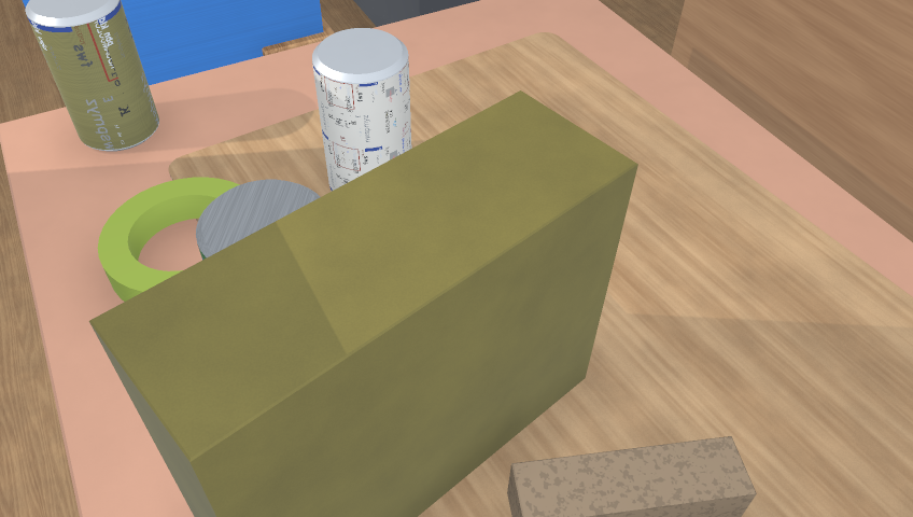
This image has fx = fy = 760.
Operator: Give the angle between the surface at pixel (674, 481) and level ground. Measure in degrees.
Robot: Approximately 0°.
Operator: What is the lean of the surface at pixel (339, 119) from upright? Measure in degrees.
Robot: Approximately 0°.
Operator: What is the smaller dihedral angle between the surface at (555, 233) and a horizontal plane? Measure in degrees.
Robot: Approximately 90°.
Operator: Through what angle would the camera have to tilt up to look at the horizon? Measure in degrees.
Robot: Approximately 47°.
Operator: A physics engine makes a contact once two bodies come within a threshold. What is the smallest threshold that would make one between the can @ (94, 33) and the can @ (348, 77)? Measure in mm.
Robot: Approximately 165 mm.
